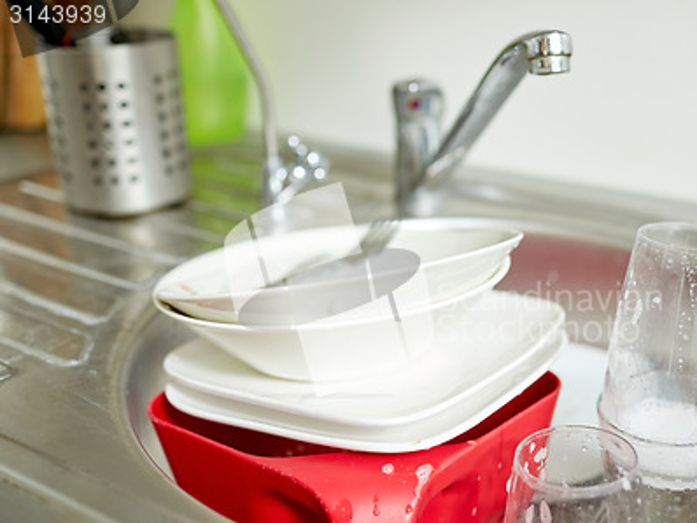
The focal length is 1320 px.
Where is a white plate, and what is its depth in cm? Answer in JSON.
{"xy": [400, 390], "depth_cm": 65.0}
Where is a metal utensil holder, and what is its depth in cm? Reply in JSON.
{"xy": [118, 123], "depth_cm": 88.8}
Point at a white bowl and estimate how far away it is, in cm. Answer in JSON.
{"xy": [288, 251], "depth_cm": 76.3}
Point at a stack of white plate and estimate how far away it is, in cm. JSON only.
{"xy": [365, 345], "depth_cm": 65.1}
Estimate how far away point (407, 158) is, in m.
0.909
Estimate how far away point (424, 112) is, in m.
0.889
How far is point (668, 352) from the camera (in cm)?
66.4
